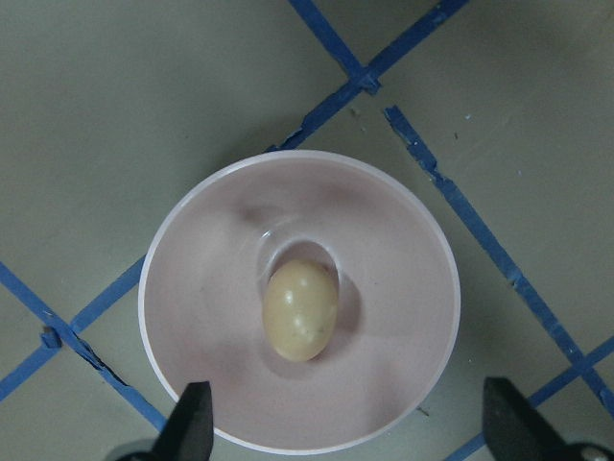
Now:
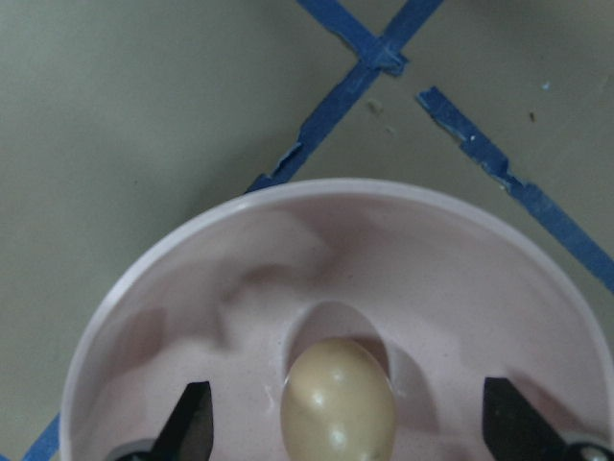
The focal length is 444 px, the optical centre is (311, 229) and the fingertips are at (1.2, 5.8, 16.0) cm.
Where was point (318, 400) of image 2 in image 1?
[288, 296]
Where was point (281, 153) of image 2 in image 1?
[288, 133]
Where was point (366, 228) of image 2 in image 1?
[336, 189]
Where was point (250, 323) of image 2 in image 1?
[253, 242]
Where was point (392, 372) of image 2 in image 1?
[340, 291]
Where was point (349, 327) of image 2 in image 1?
[316, 256]
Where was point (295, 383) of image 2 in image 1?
[276, 282]
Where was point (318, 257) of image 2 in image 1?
[302, 206]
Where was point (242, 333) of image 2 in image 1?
[247, 247]
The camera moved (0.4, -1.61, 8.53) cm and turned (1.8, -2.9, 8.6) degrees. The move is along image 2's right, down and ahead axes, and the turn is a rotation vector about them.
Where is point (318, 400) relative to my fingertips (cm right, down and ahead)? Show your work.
Same point in image 1: (288, 296)
Lens distortion: small
Corrected for the turn = (288, 296) rotated by (-1.8, 2.9, -8.6) degrees = (322, 311)
Parallax in y = 311 - 400 = -89 px
Pixels from centre = 311 - 229 = 82 px
Depth = (focal length * move down - pixels from centre * move ahead) / parallax = (444 * (-1.61) - 82 * 8.53) / (-89) = (-714.84 - 699.46) / (-89) = -1414.3 / (-89) = 15.9 cm
Right of the camera = (x - centre x) * depth / focal length = (318 - 311) * 15.9 / 444 = 0.3 cm
Down from the camera = (y - centre y) * depth / focal length = (400 - 229) * 15.9 / 444 = 6.1 cm
From the fingertips = (right, down, depth) - fingertips = (0.3, 6.1, 15.9) - (1.2, 5.8, 16.0) = (-0.9, 0.3, -0.1) cm
Between the fingers? yes
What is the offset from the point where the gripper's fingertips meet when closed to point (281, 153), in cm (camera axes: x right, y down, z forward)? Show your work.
Same point in image 1: (288, 133)
Lens distortion: small
Corrected for the turn = (288, 133) rotated by (-1.8, 2.9, -8.6) degrees = (298, 150)
Parallax in x = 298 - 281 = 17 px
Pixels from centre = 298 - 311 = -13 px
Depth = (focal length * move right - pixels from centre * move ahead) / parallax = (444 * 0.4 - (-13) * 8.53) / 17 = (177.6 - (-110.89)) / 17 = 288.49 / 17 = 17.0 cm
Right of the camera = (x - centre x) * depth / focal length = (281 - 311) * 17.0 / 444 = -1.1 cm
Down from the camera = (y - centre y) * depth / focal length = (153 - 229) * 17.0 / 444 = -2.9 cm
From the fingertips = (right, down, depth) - fingertips = (-1.1, -2.9, 17.0) - (1.2, 5.8, 16.0) = (-2.3, -8.7, 1.0) cm
Between the fingers? no
